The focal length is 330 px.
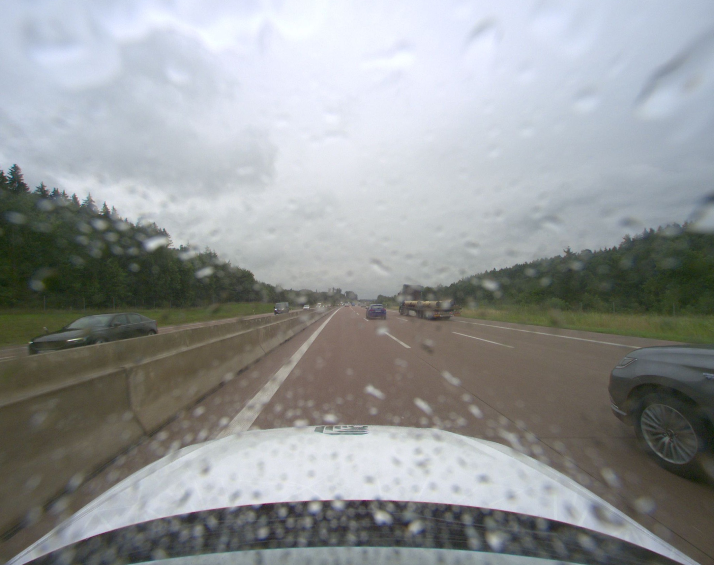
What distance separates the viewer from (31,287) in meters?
35.4

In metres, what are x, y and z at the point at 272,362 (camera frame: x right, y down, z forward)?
(-2.19, 2.08, 8.25)

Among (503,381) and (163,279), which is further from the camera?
(163,279)

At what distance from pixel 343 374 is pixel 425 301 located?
27.8m

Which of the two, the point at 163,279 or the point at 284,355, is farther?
the point at 163,279

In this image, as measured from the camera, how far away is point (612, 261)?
6732 cm

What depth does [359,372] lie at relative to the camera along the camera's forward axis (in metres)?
7.16

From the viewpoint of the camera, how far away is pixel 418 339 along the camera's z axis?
13676 millimetres

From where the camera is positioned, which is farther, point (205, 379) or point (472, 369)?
point (472, 369)

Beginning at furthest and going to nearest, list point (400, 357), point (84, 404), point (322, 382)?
point (400, 357), point (322, 382), point (84, 404)

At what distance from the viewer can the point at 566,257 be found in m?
68.9

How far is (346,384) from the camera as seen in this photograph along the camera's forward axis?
607 centimetres

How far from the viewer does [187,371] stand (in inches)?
198

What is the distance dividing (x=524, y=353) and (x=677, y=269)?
4380 cm

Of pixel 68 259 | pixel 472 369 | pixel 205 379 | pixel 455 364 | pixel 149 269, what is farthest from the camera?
pixel 149 269

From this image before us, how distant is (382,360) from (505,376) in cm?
303

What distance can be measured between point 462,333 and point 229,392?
13.2 metres

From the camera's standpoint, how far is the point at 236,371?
22.3 feet

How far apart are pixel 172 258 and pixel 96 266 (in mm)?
21983

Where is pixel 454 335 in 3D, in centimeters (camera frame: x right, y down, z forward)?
(444, 247, 1522)

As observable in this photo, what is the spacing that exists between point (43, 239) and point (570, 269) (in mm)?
85837

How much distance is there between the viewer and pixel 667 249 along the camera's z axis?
42.3 m

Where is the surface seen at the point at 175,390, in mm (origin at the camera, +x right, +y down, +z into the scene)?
(-2606, 1536, 4459)
